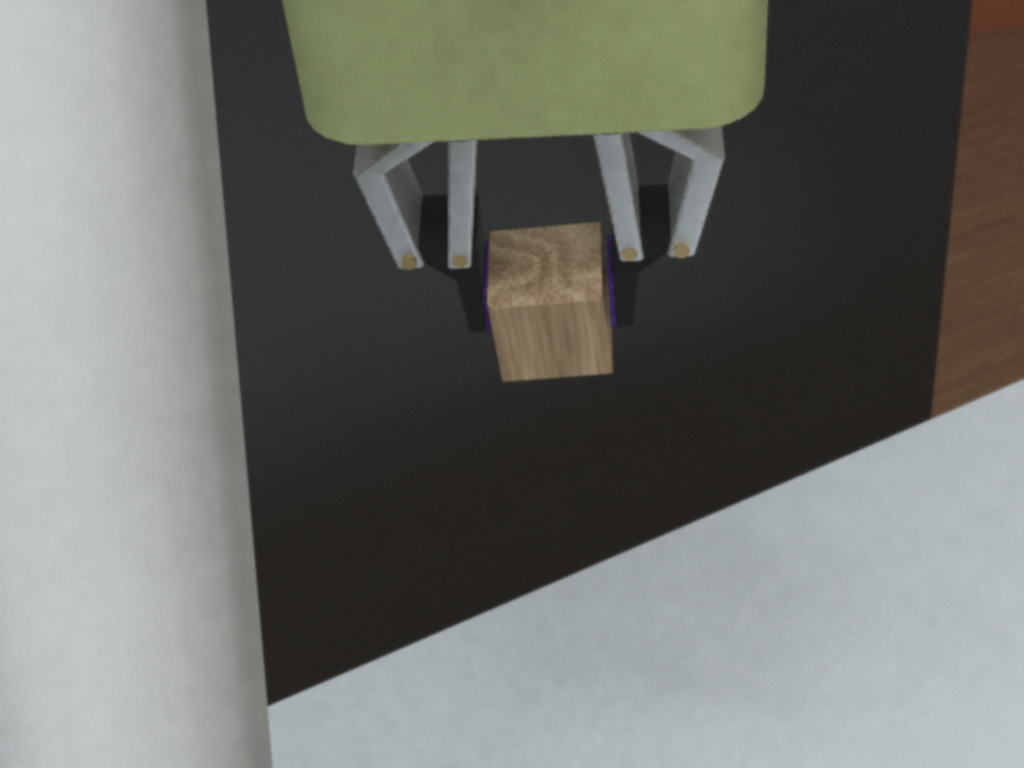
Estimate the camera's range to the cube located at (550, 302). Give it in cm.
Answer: I'd say 50.2 centimetres.
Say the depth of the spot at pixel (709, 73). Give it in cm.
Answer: 43.1 centimetres, roughly.
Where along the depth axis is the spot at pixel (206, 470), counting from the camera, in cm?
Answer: The spot at pixel (206, 470) sits about 23.1 centimetres away.
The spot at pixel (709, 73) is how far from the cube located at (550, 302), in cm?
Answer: roughly 9.8 centimetres
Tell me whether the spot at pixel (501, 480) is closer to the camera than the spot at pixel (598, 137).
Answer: no
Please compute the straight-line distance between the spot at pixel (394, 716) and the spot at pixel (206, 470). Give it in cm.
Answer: ~52.2 centimetres
